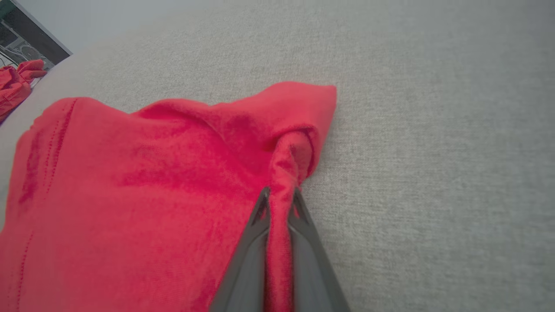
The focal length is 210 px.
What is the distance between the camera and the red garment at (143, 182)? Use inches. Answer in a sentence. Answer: The range from the camera to the red garment at (143, 182) is 4.6 inches.
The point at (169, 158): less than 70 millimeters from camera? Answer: nope
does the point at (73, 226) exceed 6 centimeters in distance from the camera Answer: yep
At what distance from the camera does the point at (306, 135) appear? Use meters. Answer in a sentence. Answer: The estimated depth of the point at (306, 135) from the camera is 0.096 meters.
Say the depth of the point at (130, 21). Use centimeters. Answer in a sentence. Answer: The point at (130, 21) appears at a camera distance of 62.9 centimeters.
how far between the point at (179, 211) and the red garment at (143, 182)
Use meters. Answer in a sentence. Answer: distance from the point at (179, 211) to the red garment at (143, 182) is roughly 0.031 meters
